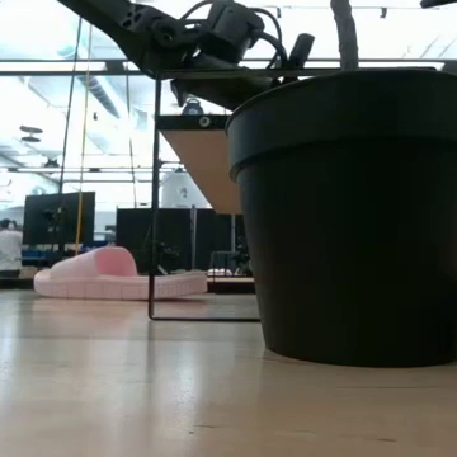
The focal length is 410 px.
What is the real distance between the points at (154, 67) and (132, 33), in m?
0.05
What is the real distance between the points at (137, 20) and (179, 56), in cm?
6.1
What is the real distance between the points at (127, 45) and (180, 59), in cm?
6.8
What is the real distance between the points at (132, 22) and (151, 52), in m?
0.04
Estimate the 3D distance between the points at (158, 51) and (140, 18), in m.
0.04
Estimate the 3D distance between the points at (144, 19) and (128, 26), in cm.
1.9
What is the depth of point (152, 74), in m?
0.53
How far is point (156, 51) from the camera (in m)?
0.49
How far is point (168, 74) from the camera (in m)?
0.53
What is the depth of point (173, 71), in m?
0.53
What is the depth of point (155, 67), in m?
0.52
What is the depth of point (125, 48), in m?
0.52
